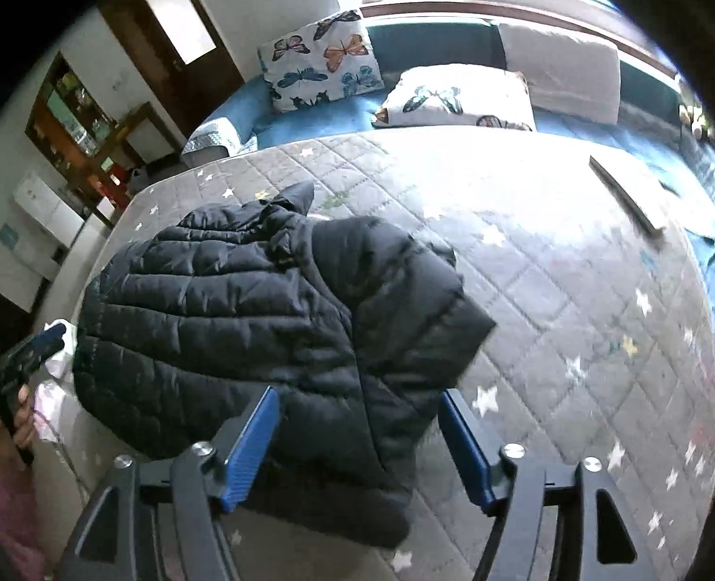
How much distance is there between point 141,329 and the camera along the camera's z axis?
200 millimetres

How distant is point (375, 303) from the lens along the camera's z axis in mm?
166

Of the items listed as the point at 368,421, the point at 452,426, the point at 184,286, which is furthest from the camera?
the point at 184,286

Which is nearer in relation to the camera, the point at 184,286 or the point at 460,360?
the point at 460,360

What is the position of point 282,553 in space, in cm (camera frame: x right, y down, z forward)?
(-5.9, 20.3, 15.0)

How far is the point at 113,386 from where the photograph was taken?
0.182 metres

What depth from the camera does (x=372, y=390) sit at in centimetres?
14.8

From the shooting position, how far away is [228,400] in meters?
0.158

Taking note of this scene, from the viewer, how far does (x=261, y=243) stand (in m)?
0.231

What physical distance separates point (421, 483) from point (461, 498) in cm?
3.1

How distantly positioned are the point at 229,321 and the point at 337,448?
0.359 ft

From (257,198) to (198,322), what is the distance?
21.6cm

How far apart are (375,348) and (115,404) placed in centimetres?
24.0

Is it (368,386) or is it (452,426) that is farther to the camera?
(368,386)

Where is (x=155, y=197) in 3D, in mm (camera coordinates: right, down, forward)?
(-426, -204, 483)

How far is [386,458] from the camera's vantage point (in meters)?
0.134

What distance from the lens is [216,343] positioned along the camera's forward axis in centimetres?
17.7
